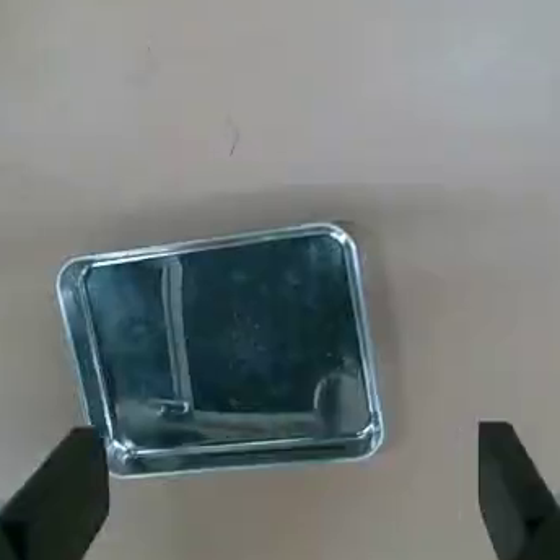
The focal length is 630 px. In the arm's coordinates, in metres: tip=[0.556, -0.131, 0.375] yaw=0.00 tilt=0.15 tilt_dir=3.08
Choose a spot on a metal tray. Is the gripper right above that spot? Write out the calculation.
Metal tray: at (223, 354)
Going straight down, the gripper lands at: (390, 225)
Offset right in the image ≈ -0.145 m
Offset up in the image ≈ -0.115 m
Image right, in the arm's axes = (cos(yaw), sin(yaw)) = (cos(0.00), sin(0.00)) = (1.000, 0.000)
Image up, in the arm's axes = (-sin(yaw), cos(yaw)) = (0.000, 1.000)
Move = offset right × image right + offset up × image up = -0.145 × (1.000, 0.000) + (-0.115) × (0.000, 1.000) = (-0.145, -0.115) m
Target = tip + move = (0.556, -0.131) + (-0.145, -0.115) = (0.411, -0.246) m
Length of the move = √((-0.145)² + (-0.115)²) = 0.185 m
Lined up (within 0.02 m)? 0.185 ≥ 0.02, so no
